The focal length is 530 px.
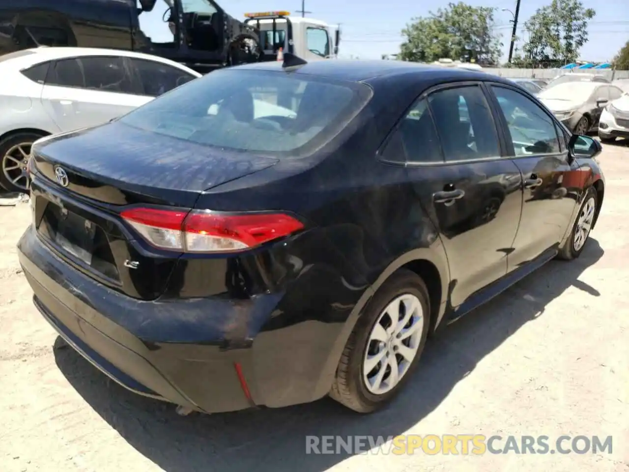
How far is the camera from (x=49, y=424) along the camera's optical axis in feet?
7.98

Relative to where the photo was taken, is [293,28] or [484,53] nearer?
[293,28]

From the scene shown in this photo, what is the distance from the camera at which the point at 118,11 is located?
8.18 meters

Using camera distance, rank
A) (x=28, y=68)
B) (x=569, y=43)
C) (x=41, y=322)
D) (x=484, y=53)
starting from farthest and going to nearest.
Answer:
(x=484, y=53) → (x=569, y=43) → (x=28, y=68) → (x=41, y=322)

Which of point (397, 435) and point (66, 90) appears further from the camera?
point (66, 90)

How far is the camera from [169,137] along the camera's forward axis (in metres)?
2.51

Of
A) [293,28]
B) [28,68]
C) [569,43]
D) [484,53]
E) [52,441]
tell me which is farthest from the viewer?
[484,53]

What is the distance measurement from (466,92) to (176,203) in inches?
79.2

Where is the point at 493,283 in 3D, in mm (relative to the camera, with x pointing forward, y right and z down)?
(3449, 1164, 308)

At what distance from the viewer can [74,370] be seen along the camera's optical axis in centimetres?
282

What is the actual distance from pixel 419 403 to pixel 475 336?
913 mm

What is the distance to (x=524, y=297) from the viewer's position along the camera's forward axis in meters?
4.13

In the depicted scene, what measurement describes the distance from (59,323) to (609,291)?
405 cm

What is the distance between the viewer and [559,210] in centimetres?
406

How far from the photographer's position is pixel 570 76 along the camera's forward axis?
16984 mm

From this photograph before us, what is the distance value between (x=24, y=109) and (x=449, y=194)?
15.7 feet

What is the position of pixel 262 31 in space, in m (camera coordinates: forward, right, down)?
(13.06, -1.29, -5.03)

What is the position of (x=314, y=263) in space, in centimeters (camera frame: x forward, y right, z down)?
(206, 0, 11)

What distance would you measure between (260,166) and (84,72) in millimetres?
4817

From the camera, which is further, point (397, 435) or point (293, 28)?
point (293, 28)

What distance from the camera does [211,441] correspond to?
7.92 ft

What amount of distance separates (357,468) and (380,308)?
70cm

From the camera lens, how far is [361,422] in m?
2.61
